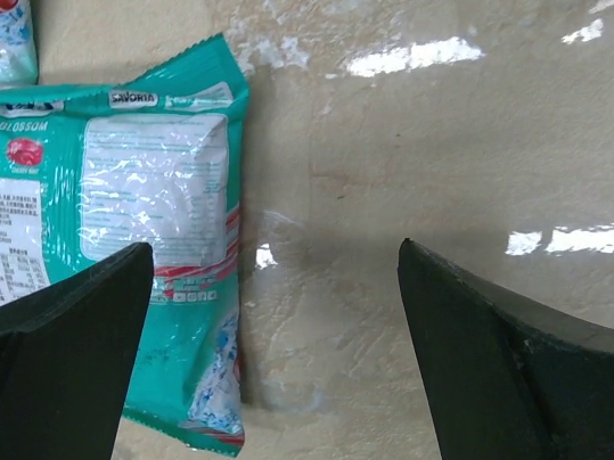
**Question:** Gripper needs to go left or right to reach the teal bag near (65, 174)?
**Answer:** left

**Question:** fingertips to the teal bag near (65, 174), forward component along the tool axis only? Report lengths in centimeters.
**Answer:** 3.6

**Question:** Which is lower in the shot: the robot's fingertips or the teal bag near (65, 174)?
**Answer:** the robot's fingertips

